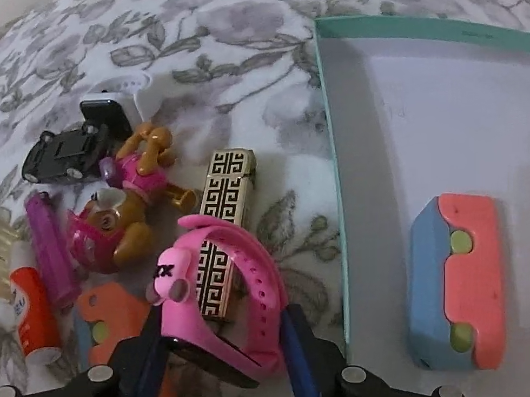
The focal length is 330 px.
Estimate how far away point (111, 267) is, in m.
0.146
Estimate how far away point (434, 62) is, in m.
0.163
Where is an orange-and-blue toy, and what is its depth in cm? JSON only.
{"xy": [455, 251], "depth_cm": 10.4}
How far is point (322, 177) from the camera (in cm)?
15.6
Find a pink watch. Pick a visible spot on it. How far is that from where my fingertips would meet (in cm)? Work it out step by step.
Where the fingertips would meet: at (225, 315), depth ≈ 12.9 cm
Pink watch: at (188, 334), depth ≈ 9.3 cm
Ahead = object depth - fingertip depth = 9.3 - 12.9 = -3.6 cm
Right of the fingertips ≈ -1.1 cm
Down from the fingertips ≈ -0.4 cm
Distance = √(ahead² + right² + down²) = √((-3.6)² + (-1.1)² + (-0.4)²) = 3.8 cm
